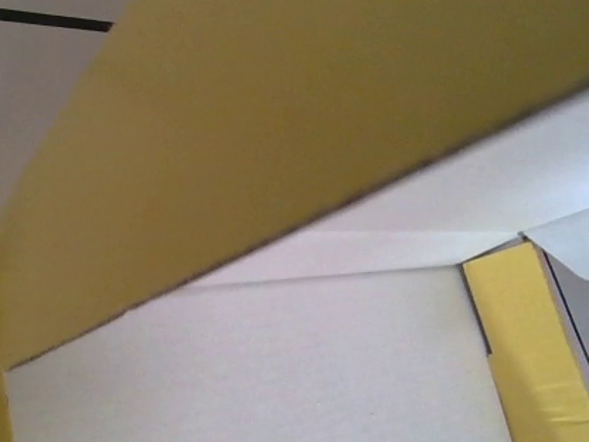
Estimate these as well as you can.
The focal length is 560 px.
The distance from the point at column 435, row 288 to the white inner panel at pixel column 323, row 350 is 7.6 centimeters.
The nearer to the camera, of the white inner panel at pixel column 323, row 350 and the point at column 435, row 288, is the white inner panel at pixel column 323, row 350.
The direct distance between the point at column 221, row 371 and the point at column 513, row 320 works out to 14.7 centimeters.
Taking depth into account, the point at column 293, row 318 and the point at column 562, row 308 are 19.2 centimeters apart.
